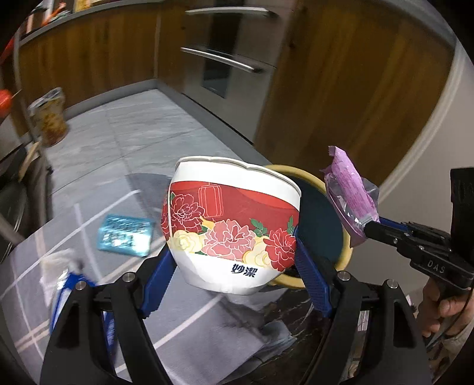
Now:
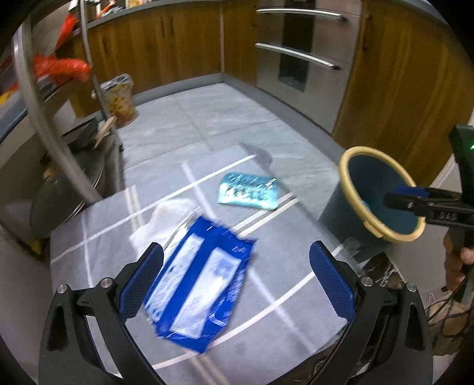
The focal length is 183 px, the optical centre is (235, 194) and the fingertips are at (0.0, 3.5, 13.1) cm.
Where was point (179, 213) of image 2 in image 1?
[61, 266]
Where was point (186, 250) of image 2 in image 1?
[64, 301]
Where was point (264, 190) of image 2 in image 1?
[136, 234]
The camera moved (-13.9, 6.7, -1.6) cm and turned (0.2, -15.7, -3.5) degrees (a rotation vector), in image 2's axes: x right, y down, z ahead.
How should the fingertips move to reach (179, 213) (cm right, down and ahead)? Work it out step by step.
Same point in image 1: (61, 266)
Lens distortion: too large to triangulate
Depth by eye ≈ 23.5 cm
Right of the camera ≈ -7.4 cm
Down from the camera ≈ 2.6 cm
From the fingertips = (right, down, depth) - fingertips = (-7.4, 2.6, 23.5) - (0.0, 3.5, 13.1) = (-7.4, -0.9, 10.4) cm
Between the fingers? no
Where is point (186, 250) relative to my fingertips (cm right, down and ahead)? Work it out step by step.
Same point in image 1: (64, 301)
Lens distortion: too large to triangulate
Depth by eye ≈ 20.1 cm
Right of the camera ≈ -5.6 cm
Down from the camera ≈ 6.5 cm
From the fingertips = (right, down, depth) - fingertips = (-5.6, 6.5, 20.1) - (0.0, 3.5, 13.1) = (-5.6, 3.0, 7.0) cm
Between the fingers? no
